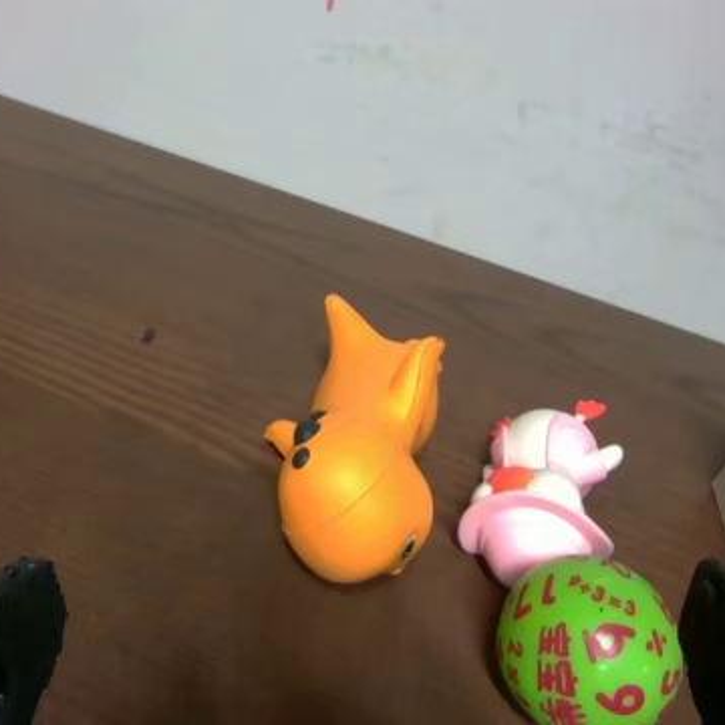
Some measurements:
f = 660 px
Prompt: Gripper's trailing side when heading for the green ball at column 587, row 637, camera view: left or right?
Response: left

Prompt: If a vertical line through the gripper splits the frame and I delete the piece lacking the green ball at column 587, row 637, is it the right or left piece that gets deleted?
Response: left

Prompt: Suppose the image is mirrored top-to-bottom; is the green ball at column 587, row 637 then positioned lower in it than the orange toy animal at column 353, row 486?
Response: no

